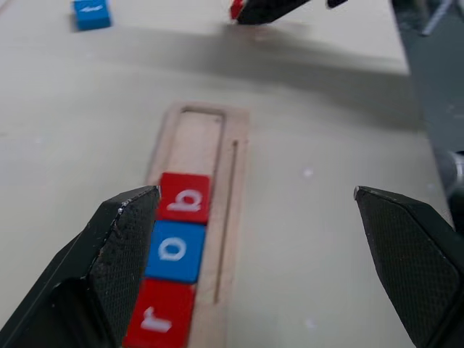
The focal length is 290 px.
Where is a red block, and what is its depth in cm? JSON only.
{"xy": [184, 202], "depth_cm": 16.9}
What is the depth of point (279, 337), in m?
0.142
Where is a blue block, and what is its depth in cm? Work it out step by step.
Position in the image: (176, 246)
Edge pixels: (171, 279), (180, 222)
Span in pixels = sqrt((180 - 171)^2 + (279 - 222)^2) = 58 px
Actual span ≈ 3.1 cm
Distance = focal length * actual span / span in pixels = 290 * 3.1 / 58 = 15.5 cm
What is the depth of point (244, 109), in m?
0.217
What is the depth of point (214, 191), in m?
0.179
